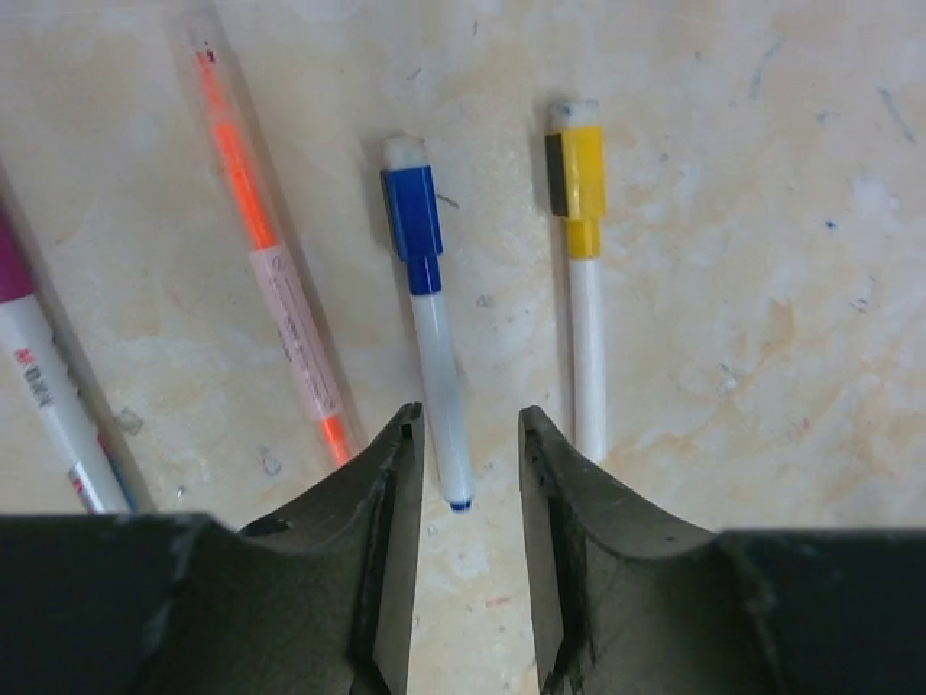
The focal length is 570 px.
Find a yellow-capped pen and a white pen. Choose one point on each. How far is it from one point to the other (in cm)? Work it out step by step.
Yellow-capped pen: pixel (573, 138), depth ~ 14.6 cm
White pen: pixel (407, 174), depth ~ 13.7 cm
Offset across the image ~ 4.4 cm
Depth offset = 14.6 - 13.7 = 0.9 cm
Straight-line distance = sqrt(offset across the image**2 + depth offset**2) = sqrt(4.4**2 + 0.9**2) = 4.5 cm
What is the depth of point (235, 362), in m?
0.154
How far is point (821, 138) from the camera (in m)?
0.177
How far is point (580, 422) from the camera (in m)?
0.181
